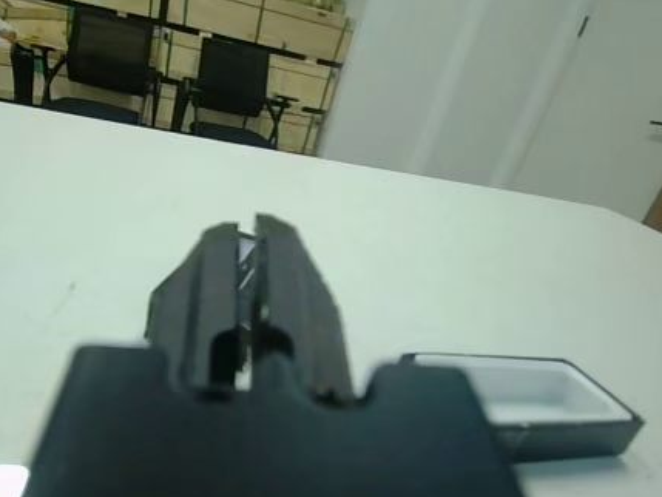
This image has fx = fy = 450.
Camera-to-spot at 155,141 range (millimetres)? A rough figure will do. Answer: 440 millimeters
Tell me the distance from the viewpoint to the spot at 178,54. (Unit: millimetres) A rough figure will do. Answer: 1435 millimeters
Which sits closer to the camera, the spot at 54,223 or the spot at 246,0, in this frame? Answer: the spot at 54,223
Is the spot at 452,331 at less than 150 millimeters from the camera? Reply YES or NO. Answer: NO
